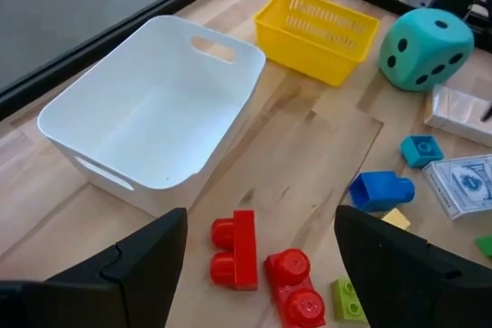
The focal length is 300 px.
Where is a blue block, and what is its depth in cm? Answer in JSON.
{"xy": [381, 190], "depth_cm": 28.9}
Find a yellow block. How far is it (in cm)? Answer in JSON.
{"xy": [397, 215], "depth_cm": 27.7}
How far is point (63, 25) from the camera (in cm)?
193.1
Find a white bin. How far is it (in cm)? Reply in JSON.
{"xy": [142, 121], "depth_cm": 34.6}
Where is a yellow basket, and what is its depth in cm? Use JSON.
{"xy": [303, 21], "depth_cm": 46.0}
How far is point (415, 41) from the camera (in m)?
0.375
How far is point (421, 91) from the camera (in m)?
0.423
